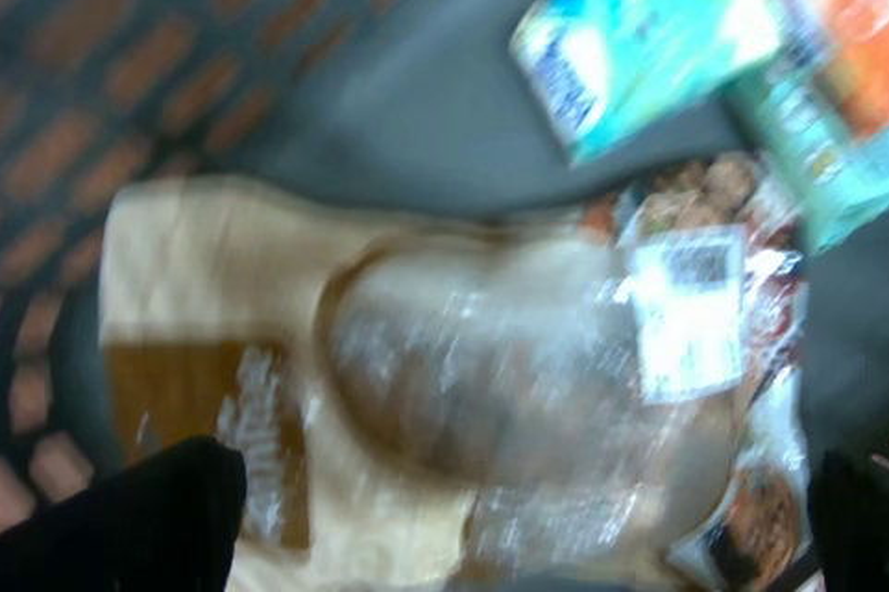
<question>The green packet at (852, 178) vs. the brown snack bag at (194, 389): which is farther from the gripper fingertips?</question>
<answer>green packet</answer>
<question>From what you can see on screen, is the small teal packet at (642, 36) up or down from the green packet at (852, 178)?</question>
<answer>up</answer>
<question>The brown snack bag at (194, 389) stays where it is. Does the small teal packet at (642, 36) need to be moved left or right to reach it?</question>
<answer>left</answer>
